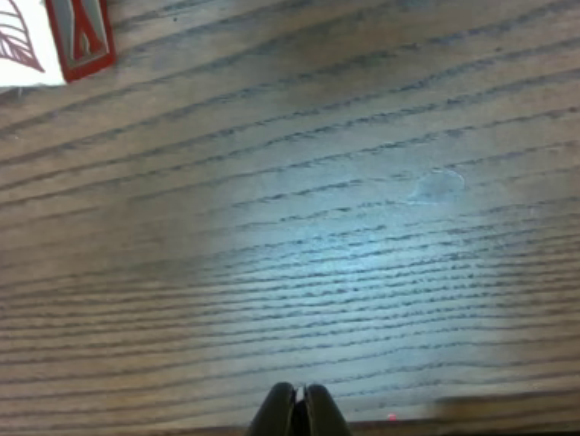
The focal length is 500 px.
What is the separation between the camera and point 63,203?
0.168 m

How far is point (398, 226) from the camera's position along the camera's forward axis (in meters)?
0.157

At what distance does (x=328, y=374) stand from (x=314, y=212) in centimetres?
6.9

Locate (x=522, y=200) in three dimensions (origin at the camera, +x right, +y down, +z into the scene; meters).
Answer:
(0.070, -0.005, 0.148)

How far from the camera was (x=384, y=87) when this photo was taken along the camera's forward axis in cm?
13.8

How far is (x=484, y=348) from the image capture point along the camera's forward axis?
17.4 centimetres

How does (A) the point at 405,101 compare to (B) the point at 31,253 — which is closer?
(A) the point at 405,101

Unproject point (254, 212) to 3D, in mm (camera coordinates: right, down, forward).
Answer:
(-11, -2, 161)

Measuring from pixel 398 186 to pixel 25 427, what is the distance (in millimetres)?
202

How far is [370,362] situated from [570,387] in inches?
2.90

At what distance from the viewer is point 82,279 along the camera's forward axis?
18.2 cm

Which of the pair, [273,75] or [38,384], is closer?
[273,75]

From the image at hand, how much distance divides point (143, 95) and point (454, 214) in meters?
0.101

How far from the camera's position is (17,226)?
17.5cm

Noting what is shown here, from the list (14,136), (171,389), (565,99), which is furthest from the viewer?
(171,389)

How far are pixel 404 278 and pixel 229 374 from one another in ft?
0.265

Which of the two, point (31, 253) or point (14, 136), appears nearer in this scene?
point (14, 136)

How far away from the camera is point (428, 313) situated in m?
0.170

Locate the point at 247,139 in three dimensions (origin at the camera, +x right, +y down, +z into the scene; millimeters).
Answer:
(-13, -24, 150)

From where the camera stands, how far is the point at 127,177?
16.1 cm

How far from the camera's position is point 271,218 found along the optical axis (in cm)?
16.1

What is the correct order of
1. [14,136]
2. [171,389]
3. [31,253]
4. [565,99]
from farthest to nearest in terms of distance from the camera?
[171,389], [31,253], [14,136], [565,99]

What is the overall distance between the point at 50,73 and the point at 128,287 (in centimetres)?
8.7
